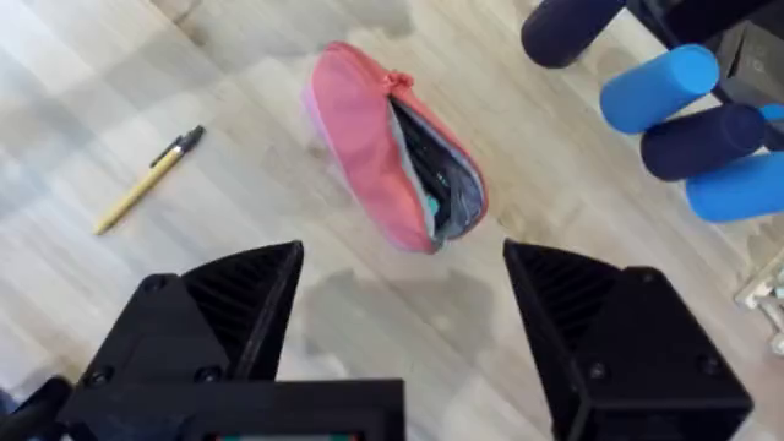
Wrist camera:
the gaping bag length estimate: 9.0 inches.
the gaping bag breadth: 4.3 inches.
